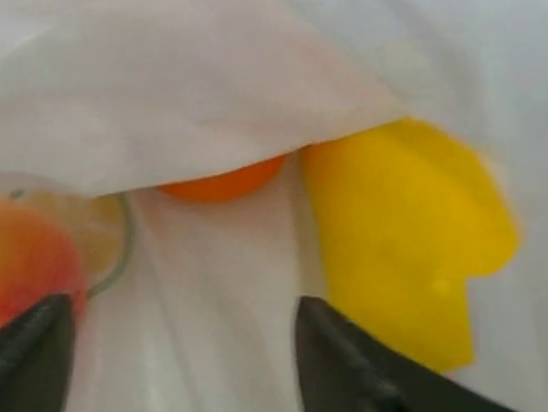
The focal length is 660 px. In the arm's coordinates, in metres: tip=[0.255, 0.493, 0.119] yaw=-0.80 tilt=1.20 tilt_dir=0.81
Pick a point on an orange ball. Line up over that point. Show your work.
Orange ball: pixel (247, 179)
Where the gripper would land: (213, 367)
Gap right in the picture ≈ 0.016 m
Gap up in the picture ≈ 0.072 m
Picture right, in the arm's axes = (cos(yaw), sin(yaw)) = (cos(-0.80), sin(-0.80)) = (0.697, -0.717)
Picture up, in the arm's axes = (-sin(yaw), cos(yaw)) = (0.717, 0.697)
Move = gap right × picture right + gap up × picture up = 0.016 × (0.697, -0.717) + 0.072 × (0.717, 0.697) = (0.063, 0.039) m
Target = tip + move = (0.255, 0.493) + (0.063, 0.039) = (0.318, 0.532) m
Distance to move = √(0.063² + 0.039²) = 0.074 m
Already lined up (within 0.02 m)? 0.074 ≥ 0.02, so no
